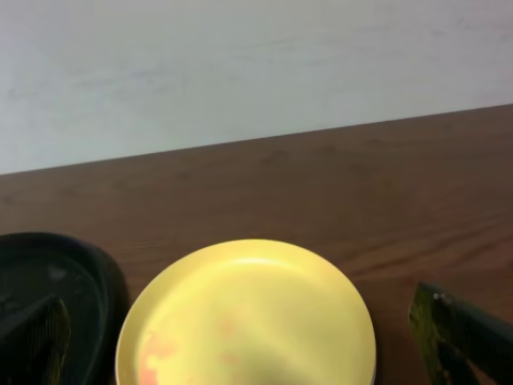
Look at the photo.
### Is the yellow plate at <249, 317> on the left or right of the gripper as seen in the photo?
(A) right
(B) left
(A)

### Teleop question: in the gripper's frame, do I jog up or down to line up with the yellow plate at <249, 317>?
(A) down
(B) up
(A)

